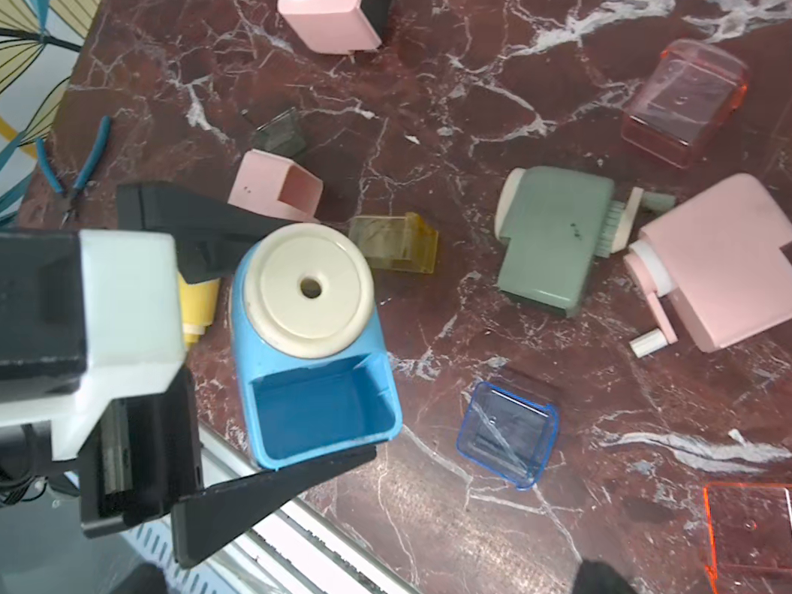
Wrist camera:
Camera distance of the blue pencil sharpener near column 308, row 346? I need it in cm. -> It's 18.3 cm away.
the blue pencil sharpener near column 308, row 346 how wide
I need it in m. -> Best guess: 0.056 m.
